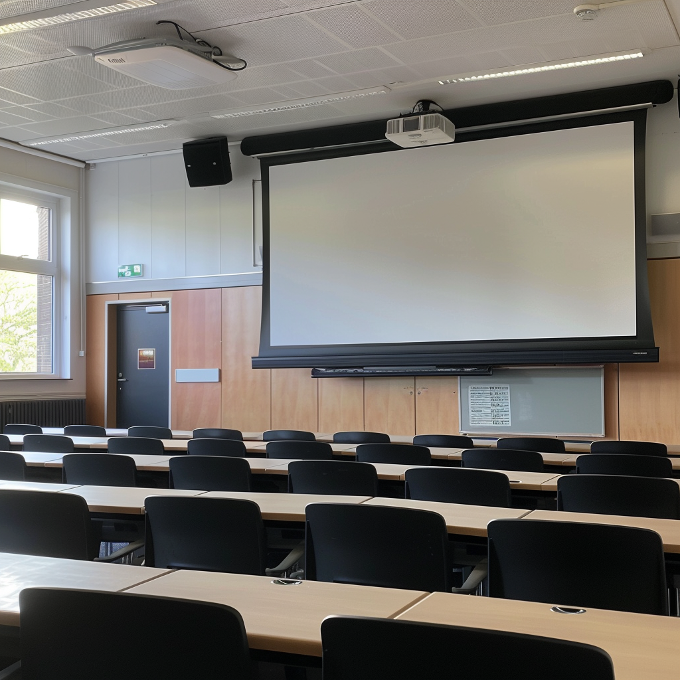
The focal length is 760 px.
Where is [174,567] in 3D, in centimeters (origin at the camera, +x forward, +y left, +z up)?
(286, 62, -85)

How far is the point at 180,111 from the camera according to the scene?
27.3ft

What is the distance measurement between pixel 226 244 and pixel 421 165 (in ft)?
9.31

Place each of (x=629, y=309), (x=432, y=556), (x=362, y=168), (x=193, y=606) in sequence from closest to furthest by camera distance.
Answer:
(x=193, y=606), (x=432, y=556), (x=629, y=309), (x=362, y=168)

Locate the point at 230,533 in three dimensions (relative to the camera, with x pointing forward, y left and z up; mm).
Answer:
(2742, 395, -695)

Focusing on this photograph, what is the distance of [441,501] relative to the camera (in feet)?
12.3

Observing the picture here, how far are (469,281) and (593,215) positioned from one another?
1.43m

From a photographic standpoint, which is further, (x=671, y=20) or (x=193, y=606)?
(x=671, y=20)

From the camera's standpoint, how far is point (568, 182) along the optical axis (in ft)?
25.7

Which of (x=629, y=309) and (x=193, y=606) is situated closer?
(x=193, y=606)

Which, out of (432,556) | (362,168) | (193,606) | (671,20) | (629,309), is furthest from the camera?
(362,168)

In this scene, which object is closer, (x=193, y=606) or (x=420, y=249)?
(x=193, y=606)

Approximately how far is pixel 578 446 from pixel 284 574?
3726 mm

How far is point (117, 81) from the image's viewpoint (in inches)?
290

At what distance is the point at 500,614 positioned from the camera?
5.50 feet

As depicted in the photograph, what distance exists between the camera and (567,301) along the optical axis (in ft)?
25.5

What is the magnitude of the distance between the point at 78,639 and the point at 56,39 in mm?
6123

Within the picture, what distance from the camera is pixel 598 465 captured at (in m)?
4.44

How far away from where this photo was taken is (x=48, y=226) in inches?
417

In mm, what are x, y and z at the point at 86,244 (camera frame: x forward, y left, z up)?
(10906, 3620, 1362)

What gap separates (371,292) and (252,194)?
7.31 feet

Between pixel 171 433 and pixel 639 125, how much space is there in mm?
5474

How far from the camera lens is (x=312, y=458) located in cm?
554
